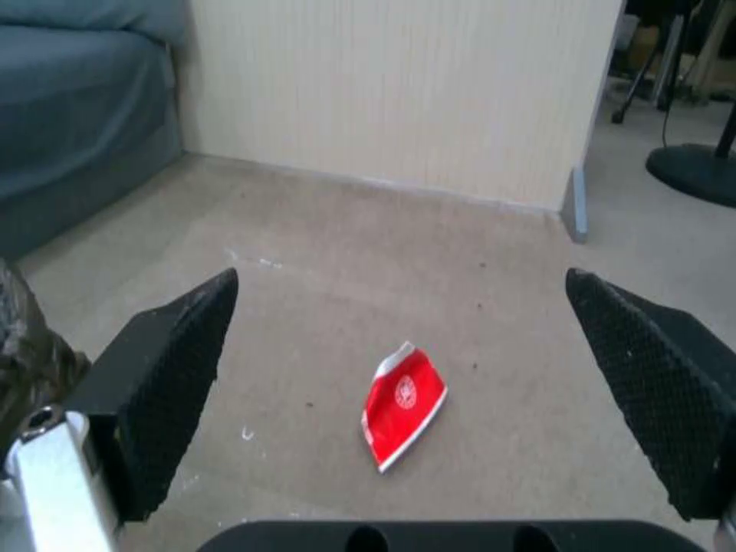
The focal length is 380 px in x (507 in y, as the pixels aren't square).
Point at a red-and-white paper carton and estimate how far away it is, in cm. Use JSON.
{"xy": [407, 393], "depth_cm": 56.9}
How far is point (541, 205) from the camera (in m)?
1.103
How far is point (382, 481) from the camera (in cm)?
48.4
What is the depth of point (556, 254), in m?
0.920
